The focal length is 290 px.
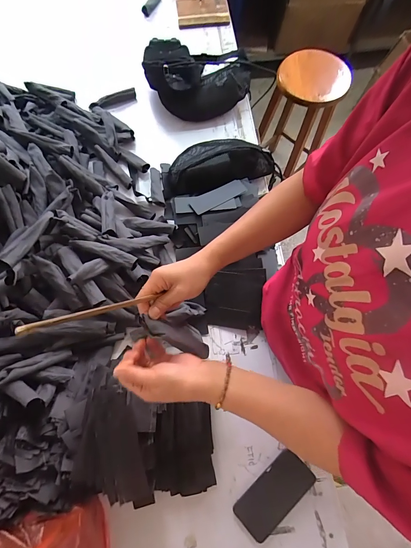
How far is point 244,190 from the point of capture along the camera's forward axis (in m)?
0.745

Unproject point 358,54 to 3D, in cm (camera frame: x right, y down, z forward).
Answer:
(93.2, -133.9, 182.3)

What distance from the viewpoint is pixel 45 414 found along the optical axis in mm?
528

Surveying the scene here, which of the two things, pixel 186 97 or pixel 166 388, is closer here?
pixel 166 388

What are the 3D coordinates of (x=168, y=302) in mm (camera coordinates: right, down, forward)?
(-56, 42, 422)

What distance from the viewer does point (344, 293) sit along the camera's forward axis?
0.289 metres

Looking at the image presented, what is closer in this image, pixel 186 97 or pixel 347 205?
pixel 347 205

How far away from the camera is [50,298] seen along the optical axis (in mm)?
639

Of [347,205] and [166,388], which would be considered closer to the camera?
[347,205]

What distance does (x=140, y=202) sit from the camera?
2.621 feet

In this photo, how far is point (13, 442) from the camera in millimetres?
493

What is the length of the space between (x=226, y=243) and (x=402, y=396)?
278mm

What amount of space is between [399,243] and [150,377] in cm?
31.3

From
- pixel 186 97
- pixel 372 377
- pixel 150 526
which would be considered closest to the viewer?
pixel 372 377

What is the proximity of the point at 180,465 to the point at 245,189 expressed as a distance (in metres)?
0.637

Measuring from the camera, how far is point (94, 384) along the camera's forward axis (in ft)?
1.940

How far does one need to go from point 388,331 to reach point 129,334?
546mm

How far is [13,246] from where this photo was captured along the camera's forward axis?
1.831 feet

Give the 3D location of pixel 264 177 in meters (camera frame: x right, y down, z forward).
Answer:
(0.164, -0.271, 0.825)

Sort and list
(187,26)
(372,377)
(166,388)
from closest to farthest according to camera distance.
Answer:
1. (372,377)
2. (166,388)
3. (187,26)

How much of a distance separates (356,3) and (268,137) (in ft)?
2.692

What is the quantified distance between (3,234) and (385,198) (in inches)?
26.67

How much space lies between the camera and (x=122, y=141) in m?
0.825
